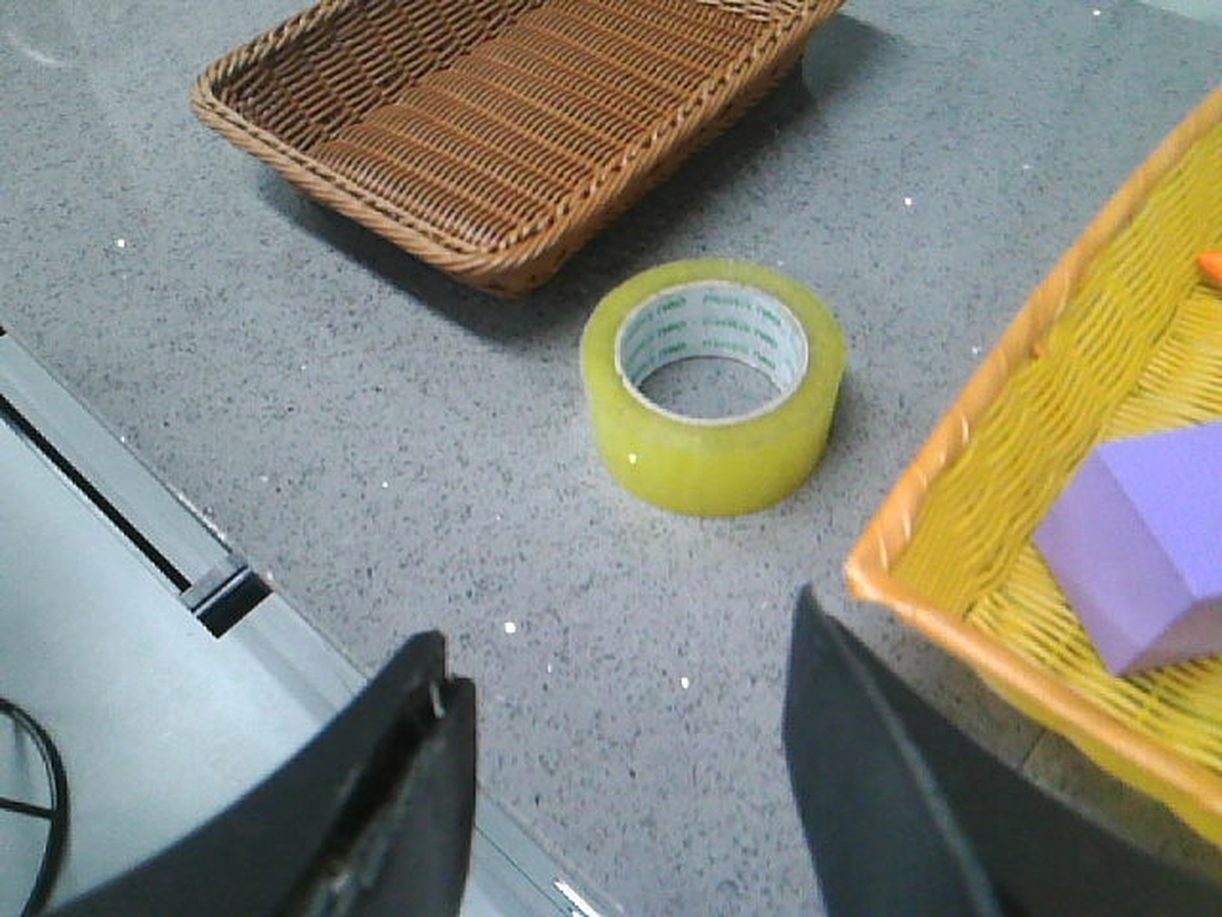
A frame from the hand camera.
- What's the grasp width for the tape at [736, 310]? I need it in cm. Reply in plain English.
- It's about 10.3 cm across.
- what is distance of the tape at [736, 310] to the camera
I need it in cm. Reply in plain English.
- Estimated at 43.2 cm.
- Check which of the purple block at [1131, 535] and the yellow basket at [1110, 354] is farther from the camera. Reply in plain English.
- It's the yellow basket.
